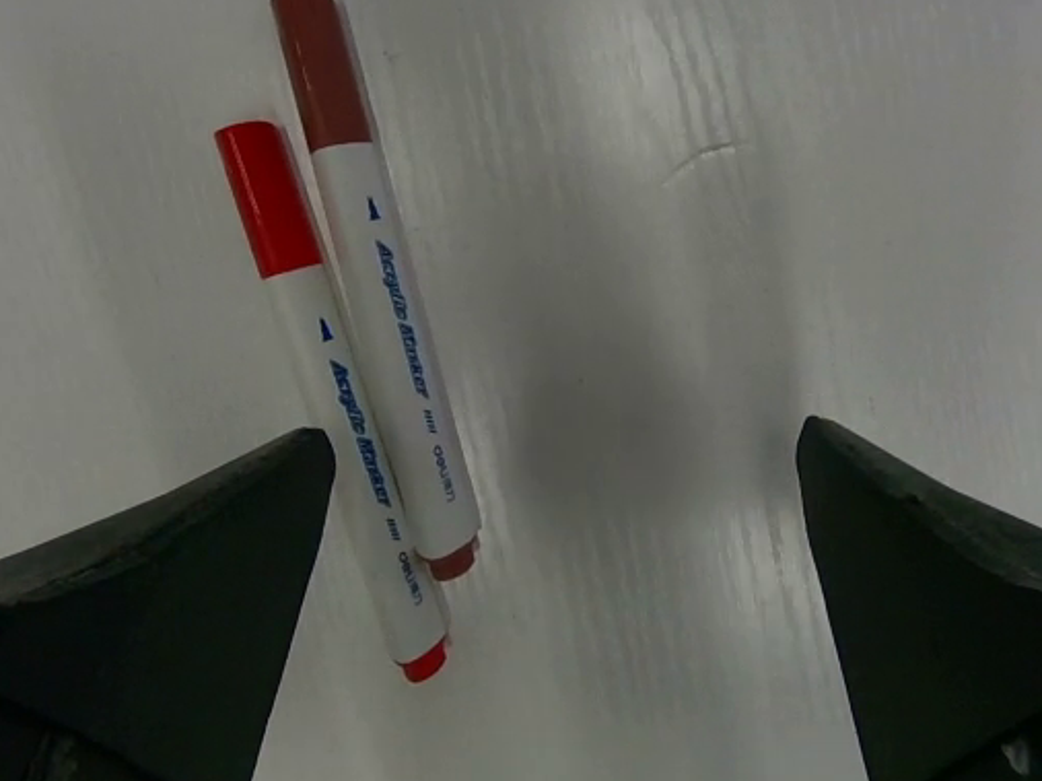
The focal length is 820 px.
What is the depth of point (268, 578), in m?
0.12
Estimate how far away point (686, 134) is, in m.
0.17
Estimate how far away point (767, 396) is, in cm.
17.6
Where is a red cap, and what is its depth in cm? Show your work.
Pixel: (260, 170)
Edges: (244, 123), (291, 268)
Span in pixels = sqrt((291 - 244)^2 + (268 - 123)^2) = 152 px
Physical span: about 3.1 cm
Depth = focal length * physical span / span in pixels = 820 * 3.1 / 152 = 16.7 cm
